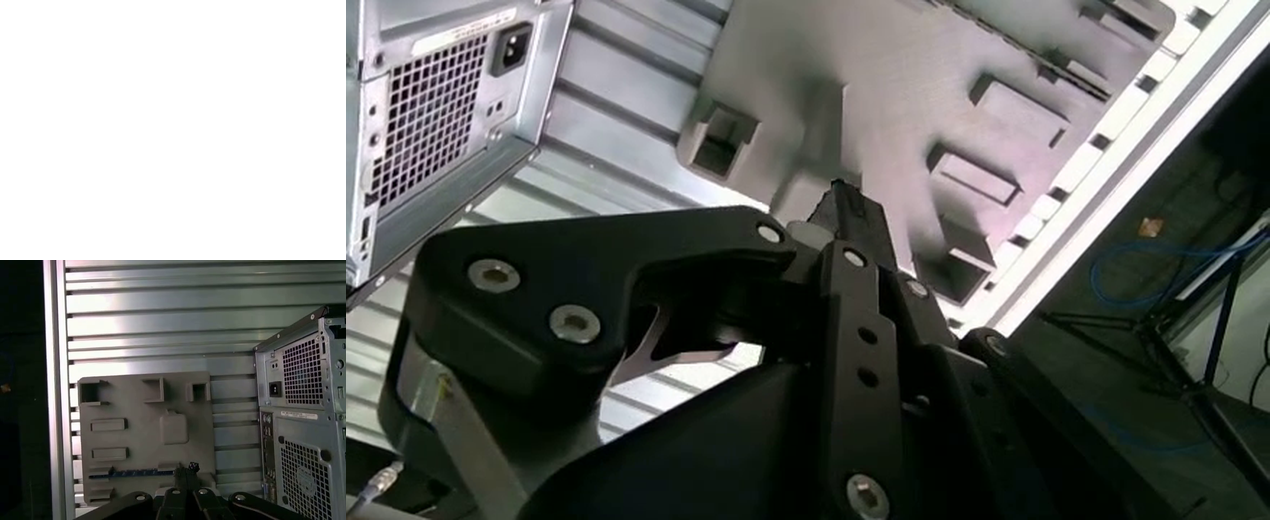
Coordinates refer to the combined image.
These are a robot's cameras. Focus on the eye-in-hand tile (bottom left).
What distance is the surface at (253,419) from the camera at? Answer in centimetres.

36.6

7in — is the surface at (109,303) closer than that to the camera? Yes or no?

no

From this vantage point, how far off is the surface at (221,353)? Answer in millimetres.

368

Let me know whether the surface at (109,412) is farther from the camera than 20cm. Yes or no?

yes

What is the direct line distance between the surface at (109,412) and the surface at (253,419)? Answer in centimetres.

24.2

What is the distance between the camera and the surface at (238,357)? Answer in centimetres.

36.8

